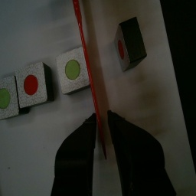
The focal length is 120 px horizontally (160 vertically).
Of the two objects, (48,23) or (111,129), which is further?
(48,23)

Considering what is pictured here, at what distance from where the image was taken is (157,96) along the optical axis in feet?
0.525

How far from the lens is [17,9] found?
172mm

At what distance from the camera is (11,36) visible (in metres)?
0.171

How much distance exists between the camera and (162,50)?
0.536 feet

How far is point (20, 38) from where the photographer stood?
0.562 feet

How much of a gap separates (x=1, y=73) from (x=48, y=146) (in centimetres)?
10.6

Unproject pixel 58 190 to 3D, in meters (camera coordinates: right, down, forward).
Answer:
(-0.023, 0.039, 0.067)

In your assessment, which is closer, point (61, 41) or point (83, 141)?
point (83, 141)

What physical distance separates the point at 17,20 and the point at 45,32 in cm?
4.4

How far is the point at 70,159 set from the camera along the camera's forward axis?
0.234 feet

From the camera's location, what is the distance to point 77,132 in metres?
0.096

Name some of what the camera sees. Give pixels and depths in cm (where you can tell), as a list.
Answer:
- white cutting board (46, 31): 17.1 cm
- thin red knife (89, 70)

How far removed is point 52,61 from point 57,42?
0.073 feet

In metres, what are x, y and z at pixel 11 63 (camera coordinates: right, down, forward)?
(-0.127, -0.038, 0.170)

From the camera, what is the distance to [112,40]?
0.533ft

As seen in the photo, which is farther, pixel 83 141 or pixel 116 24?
pixel 116 24

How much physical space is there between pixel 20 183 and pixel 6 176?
0.020m
